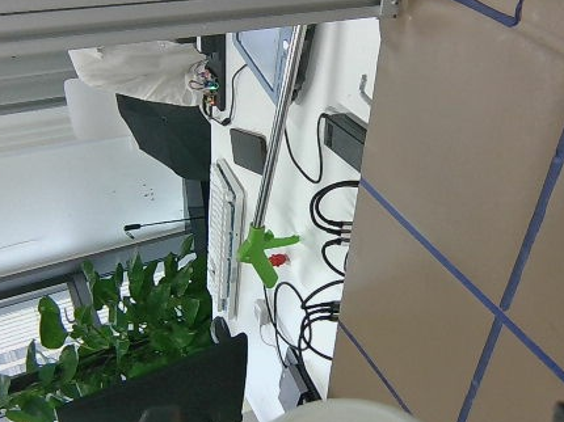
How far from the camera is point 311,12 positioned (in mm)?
522

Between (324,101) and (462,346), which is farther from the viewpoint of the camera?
(324,101)

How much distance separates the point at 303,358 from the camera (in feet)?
3.851

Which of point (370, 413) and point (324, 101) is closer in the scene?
point (370, 413)

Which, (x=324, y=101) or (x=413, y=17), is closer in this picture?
(x=413, y=17)

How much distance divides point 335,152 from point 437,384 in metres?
0.340

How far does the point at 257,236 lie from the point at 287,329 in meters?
0.289

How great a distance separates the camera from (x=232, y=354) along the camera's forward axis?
1.057 metres

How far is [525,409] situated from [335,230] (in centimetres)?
38.3

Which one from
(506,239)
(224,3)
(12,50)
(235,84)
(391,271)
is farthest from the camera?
(235,84)

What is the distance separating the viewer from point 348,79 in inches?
32.35

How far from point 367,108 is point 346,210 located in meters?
0.164

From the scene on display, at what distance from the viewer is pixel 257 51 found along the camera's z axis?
0.999 m

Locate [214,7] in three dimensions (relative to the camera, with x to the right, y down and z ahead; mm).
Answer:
(-53, -160, 480)

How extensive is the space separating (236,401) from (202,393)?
0.093m

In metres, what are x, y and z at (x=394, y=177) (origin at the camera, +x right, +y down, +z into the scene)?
(0.121, -0.036, 0.653)

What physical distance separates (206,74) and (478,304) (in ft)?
2.840

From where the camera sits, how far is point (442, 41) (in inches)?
20.98

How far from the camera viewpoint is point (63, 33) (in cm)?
44.2

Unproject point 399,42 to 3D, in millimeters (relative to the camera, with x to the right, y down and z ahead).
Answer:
(115, -165, 588)

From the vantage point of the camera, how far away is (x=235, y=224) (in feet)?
4.400

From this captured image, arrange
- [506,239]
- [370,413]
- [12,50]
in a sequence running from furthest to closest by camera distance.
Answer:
[506,239]
[12,50]
[370,413]

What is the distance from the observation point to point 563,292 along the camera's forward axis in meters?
0.476
